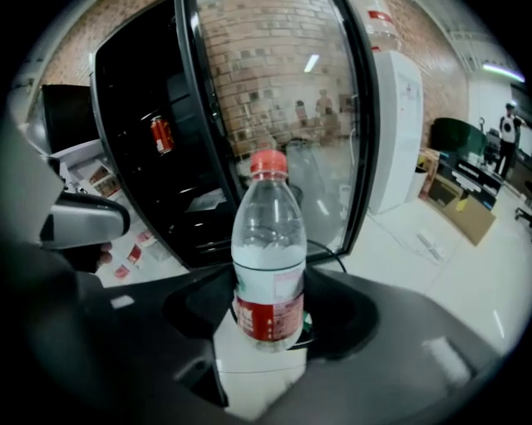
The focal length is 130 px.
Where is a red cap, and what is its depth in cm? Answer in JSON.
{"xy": [268, 159], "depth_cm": 9.4}
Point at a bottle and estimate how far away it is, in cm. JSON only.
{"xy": [268, 241], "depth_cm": 7.8}
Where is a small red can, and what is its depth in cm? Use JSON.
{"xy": [161, 132], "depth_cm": 27.1}
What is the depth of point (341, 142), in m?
0.25
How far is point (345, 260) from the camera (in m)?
0.44
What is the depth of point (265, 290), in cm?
7.6
